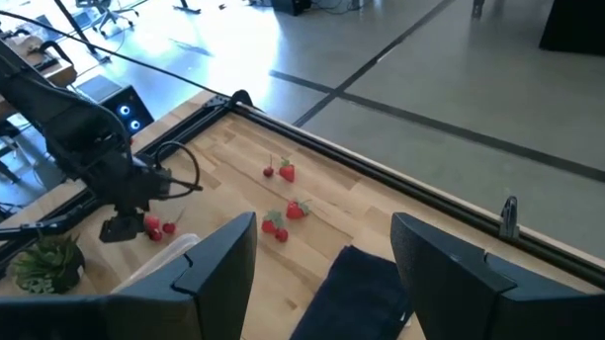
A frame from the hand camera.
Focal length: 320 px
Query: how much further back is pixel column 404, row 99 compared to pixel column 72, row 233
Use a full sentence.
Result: Taking pixel column 72, row 233 as the reference, pixel column 404, row 99 is farther away by 149.2 centimetres.
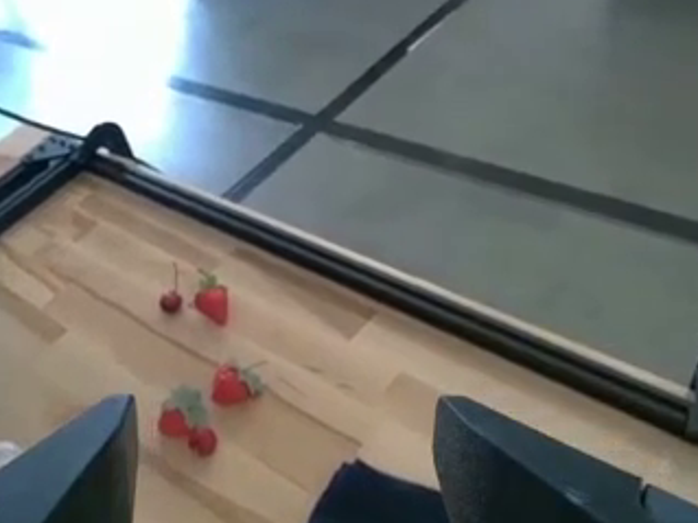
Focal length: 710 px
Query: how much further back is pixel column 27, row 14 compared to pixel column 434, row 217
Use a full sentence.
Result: Taking pixel column 434, row 217 as the reference, pixel column 27, row 14 is farther away by 149.3 centimetres.
